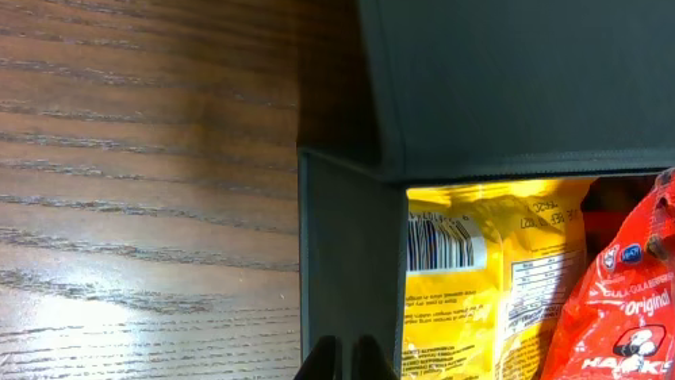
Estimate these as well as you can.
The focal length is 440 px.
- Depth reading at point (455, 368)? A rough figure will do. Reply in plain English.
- Somewhere near 15 centimeters.
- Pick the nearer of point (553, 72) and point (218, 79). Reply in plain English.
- Point (553, 72) is closer.
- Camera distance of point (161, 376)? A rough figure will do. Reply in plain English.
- Roughly 17 centimeters from the viewpoint.
